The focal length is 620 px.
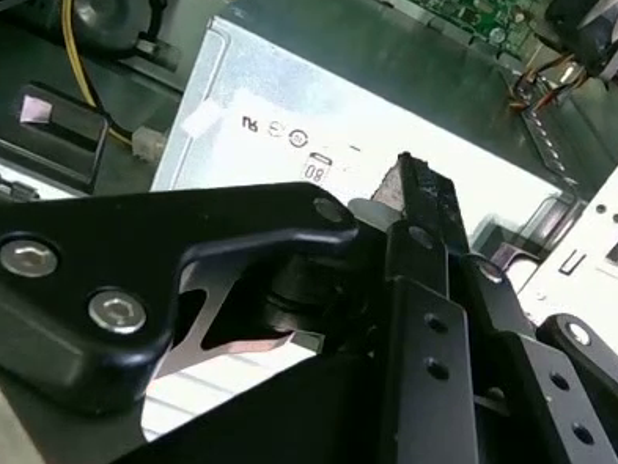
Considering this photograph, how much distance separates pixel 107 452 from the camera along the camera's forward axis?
0.232ft

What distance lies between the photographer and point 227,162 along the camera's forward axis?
0.23 meters

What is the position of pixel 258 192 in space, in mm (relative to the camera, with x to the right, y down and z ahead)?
(-9, -7, 112)

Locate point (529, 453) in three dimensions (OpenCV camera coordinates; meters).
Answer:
(0.029, 0.030, 0.080)

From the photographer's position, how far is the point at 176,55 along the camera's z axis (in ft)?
1.19

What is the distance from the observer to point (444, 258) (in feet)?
0.39

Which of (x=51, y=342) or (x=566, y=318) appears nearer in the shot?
(x=51, y=342)

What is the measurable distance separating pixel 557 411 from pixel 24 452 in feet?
0.22

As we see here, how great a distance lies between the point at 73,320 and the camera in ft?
0.24

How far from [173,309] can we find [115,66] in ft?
1.05

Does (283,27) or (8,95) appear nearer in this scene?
(283,27)

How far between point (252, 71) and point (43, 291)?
0.15 meters

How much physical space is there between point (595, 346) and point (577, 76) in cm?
19.3

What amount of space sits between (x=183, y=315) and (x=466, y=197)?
0.15 m

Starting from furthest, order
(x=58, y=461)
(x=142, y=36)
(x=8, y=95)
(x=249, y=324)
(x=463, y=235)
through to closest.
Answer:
1. (x=142, y=36)
2. (x=8, y=95)
3. (x=463, y=235)
4. (x=249, y=324)
5. (x=58, y=461)

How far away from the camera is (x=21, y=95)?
0.22 meters

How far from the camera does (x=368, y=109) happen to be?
0.21 m

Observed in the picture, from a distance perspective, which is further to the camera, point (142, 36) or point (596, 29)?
point (142, 36)

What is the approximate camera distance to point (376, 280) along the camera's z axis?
10.9 cm

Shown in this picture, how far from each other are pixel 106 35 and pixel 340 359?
323mm

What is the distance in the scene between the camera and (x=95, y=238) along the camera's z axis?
0.09 m

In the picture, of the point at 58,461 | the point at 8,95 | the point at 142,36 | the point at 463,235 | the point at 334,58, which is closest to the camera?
the point at 58,461

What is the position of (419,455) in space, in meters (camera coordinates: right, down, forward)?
(0.012, 0.024, 0.066)
